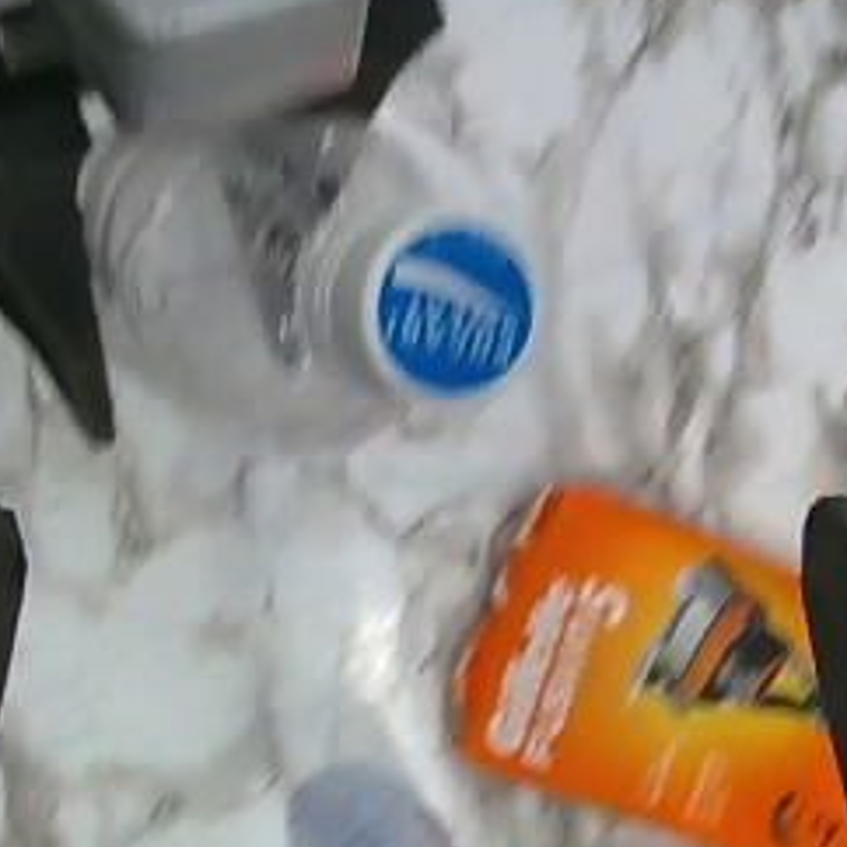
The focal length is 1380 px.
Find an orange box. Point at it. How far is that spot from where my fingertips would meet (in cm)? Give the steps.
Where the fingertips would meet: at (404, 532), depth ≈ 14.9 cm
Orange box: at (642, 673), depth ≈ 47.0 cm
Ahead = object depth - fingertip depth = 47.0 - 14.9 = 32.1 cm
Right of the fingertips ≈ 6.8 cm
Down from the fingertips ≈ 9.1 cm
Straight-line distance = √(ahead² + right² + down²) = √(32.1² + 6.8² + 9.1²) = 34.1 cm
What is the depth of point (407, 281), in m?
0.192
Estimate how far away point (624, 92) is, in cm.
50.0
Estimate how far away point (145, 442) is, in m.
0.463
